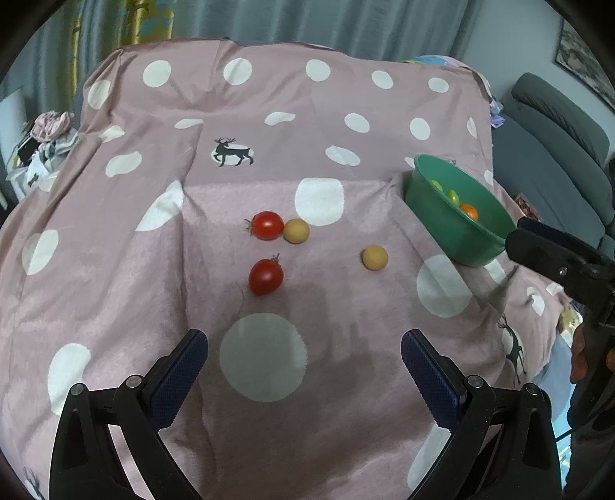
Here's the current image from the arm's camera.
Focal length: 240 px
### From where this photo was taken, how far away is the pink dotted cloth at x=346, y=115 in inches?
20.0 inches

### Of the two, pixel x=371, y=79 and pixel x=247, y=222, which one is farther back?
Pixel x=371, y=79

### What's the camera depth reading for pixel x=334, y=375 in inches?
6.6 inches

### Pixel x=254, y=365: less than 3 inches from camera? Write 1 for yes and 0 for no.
0

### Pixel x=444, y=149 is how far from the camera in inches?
21.5 inches

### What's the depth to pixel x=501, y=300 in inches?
8.5 inches

